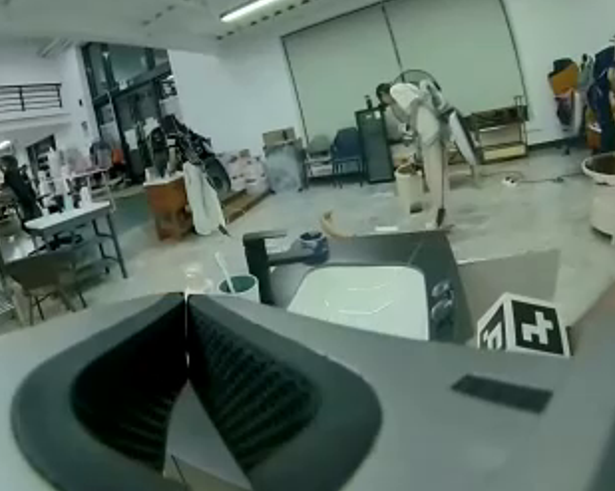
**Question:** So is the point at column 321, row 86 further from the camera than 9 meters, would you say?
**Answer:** No

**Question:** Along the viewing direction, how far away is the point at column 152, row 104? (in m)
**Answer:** 3.68 meters

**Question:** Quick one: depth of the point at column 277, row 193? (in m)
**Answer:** 4.83 meters

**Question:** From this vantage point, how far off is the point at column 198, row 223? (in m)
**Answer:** 3.43 meters

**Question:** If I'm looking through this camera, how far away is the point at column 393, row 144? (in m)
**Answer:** 4.41 meters

